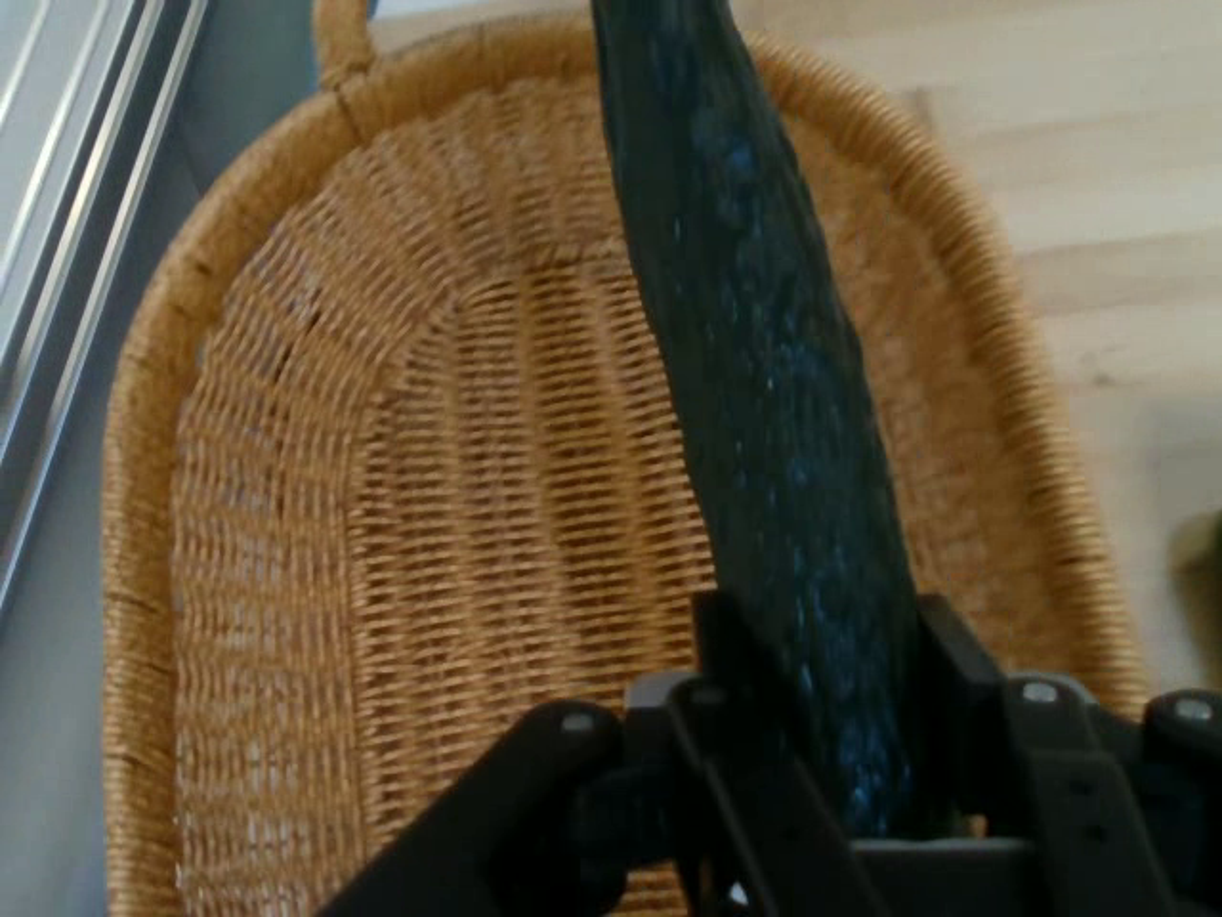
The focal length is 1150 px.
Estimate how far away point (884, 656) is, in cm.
15.7
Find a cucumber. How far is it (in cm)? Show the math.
Location: (728, 249)
Edge pixels: (684, 437), (865, 388)
Span in the image = sqrt((865 - 684)^2 + (437 - 388)^2) = 188 px
True span: about 2.7 cm
Distance from the camera = focal length * true span / span in the image = 1150 * 2.7 / 188 = 16.5 cm
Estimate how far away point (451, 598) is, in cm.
38.0
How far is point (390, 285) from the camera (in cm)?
41.1
